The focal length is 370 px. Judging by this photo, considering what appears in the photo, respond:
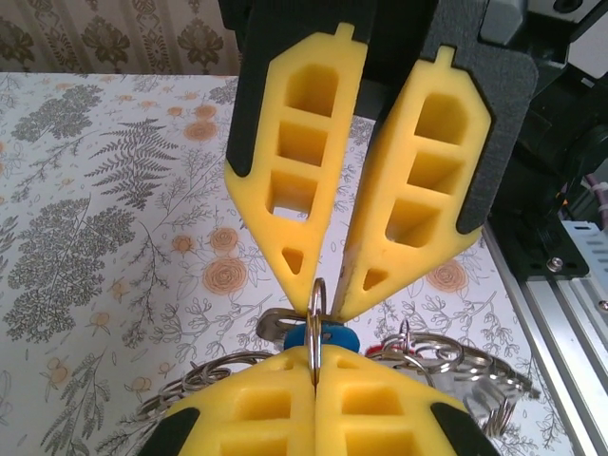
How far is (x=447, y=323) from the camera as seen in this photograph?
31.3 centimetres

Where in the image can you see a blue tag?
(325, 338)

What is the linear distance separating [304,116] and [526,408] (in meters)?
0.297

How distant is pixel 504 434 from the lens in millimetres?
259

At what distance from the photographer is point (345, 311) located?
0.289ft

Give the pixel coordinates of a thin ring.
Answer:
[315, 306]

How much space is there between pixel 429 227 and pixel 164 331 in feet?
0.880

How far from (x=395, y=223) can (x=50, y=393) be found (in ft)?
0.963

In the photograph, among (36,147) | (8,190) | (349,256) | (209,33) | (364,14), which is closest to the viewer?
(364,14)

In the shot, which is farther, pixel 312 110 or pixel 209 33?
pixel 209 33

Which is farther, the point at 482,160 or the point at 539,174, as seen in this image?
the point at 539,174

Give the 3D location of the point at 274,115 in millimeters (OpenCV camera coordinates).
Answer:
(-7, -25, 82)

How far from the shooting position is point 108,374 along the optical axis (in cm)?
27.4

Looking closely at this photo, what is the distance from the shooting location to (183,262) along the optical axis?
0.340 m

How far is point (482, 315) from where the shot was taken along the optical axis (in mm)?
318

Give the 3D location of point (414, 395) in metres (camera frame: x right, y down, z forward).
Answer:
(0.019, 0.030, 0.066)

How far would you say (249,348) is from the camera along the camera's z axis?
29.2 cm

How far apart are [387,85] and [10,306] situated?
349 mm

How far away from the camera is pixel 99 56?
57.5cm
